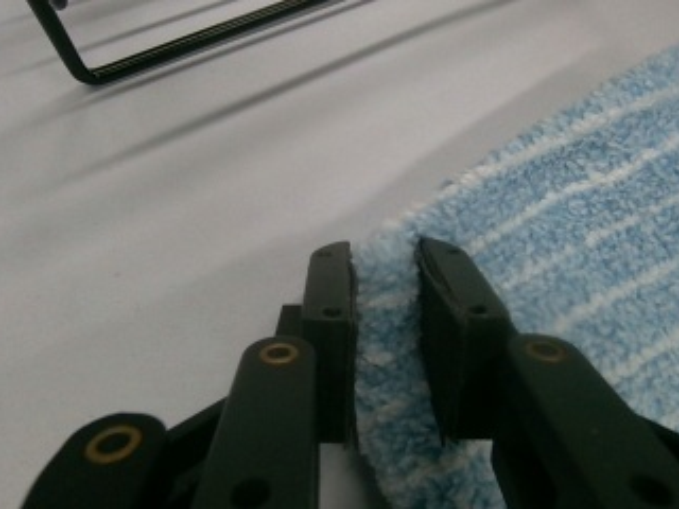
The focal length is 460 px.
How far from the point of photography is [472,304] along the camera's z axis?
2.86 inches

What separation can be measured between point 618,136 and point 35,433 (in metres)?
0.143

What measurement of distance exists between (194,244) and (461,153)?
82 mm

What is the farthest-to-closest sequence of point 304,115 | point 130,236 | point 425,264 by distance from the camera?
1. point 304,115
2. point 130,236
3. point 425,264

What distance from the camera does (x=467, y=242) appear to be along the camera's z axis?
0.097 m

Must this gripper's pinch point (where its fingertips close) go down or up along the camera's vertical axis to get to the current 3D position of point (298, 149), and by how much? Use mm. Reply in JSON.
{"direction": "up", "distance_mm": 37}

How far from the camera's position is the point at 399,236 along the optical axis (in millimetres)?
96

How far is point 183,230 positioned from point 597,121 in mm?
103

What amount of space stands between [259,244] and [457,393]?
0.214 feet

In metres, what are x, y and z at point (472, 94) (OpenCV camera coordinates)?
(0.043, -0.052, 0.149)

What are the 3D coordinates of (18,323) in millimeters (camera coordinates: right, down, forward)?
(-73, 16, 103)

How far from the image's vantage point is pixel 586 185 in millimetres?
102

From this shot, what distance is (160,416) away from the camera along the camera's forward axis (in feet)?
0.327

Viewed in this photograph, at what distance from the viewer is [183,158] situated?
0.125 meters

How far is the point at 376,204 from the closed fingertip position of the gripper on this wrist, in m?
0.026

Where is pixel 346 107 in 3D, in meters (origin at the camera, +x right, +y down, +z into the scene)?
(0.002, -0.045, 0.140)

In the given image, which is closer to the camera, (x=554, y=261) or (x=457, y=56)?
(x=554, y=261)

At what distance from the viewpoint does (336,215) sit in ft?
0.410

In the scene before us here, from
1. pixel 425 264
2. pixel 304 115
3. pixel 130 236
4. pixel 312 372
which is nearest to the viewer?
pixel 312 372

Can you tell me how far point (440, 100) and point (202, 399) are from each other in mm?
111

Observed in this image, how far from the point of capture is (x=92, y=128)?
124 mm

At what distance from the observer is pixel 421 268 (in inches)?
3.53

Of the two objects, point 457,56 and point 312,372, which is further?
point 457,56

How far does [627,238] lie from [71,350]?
0.409ft

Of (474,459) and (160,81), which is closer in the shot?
(474,459)

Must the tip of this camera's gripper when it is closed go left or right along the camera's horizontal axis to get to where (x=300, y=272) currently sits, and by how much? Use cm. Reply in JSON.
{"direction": "left", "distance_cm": 1.9}

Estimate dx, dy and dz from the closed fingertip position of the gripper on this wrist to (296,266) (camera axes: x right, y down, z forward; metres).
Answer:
(-0.020, -0.005, 0.004)
